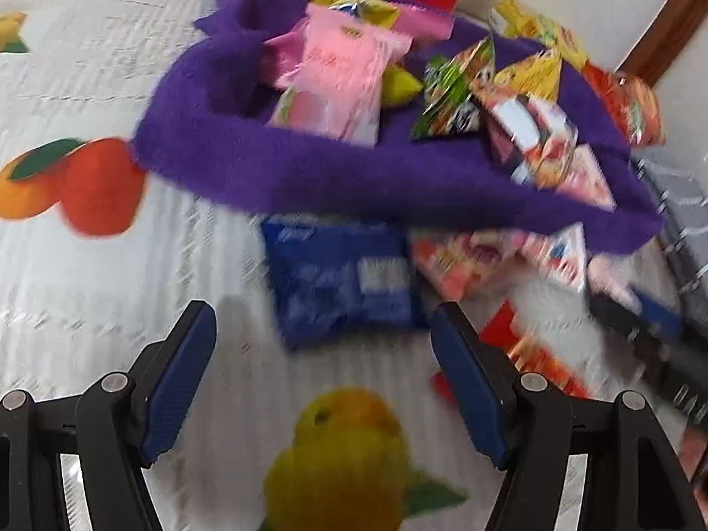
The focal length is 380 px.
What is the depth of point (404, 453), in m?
0.11
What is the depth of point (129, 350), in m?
0.11
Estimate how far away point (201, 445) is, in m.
0.10
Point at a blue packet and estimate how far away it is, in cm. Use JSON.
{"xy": [345, 281], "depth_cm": 13.3}
